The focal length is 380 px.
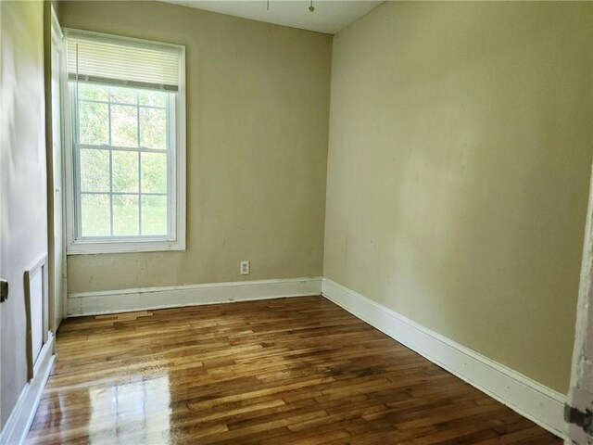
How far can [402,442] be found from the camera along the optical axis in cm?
174

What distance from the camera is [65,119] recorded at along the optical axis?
2.99 m

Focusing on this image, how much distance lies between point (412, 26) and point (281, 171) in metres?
1.67

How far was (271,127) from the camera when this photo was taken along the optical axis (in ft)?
12.1

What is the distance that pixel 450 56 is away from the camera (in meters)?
2.44

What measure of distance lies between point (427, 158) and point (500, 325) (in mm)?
1156

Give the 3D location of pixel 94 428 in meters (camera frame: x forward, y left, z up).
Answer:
(1.76, 0.93, -0.95)

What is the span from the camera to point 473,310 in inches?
90.2

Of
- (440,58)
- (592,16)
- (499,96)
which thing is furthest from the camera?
(440,58)

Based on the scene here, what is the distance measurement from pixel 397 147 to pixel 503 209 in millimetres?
1030

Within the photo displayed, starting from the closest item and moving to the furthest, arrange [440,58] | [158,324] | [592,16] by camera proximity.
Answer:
1. [592,16]
2. [440,58]
3. [158,324]

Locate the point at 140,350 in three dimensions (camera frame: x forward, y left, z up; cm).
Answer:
(258, 105, -87)

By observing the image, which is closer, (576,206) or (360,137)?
(576,206)

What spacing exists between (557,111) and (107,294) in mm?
3391

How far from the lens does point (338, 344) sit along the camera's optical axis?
281 centimetres

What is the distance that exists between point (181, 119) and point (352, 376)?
8.21ft

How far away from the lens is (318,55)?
377 centimetres

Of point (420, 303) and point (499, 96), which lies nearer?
point (499, 96)

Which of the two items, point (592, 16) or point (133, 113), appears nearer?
point (592, 16)

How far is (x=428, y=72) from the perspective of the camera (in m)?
2.62

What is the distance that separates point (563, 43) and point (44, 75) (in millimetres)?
2715

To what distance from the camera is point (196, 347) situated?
8.73ft

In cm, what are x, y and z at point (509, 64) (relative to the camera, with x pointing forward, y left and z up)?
(206, -114, 85)
